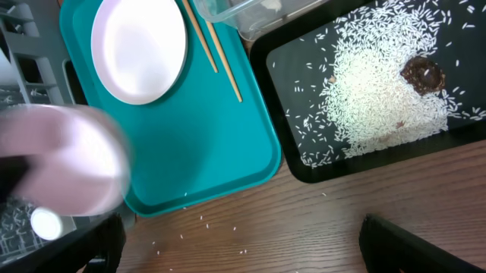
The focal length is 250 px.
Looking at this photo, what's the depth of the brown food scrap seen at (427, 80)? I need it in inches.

10.5

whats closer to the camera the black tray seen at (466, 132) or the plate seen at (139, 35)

black tray

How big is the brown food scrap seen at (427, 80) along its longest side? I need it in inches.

1.8

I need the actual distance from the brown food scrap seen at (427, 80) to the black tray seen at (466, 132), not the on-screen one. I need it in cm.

6.6

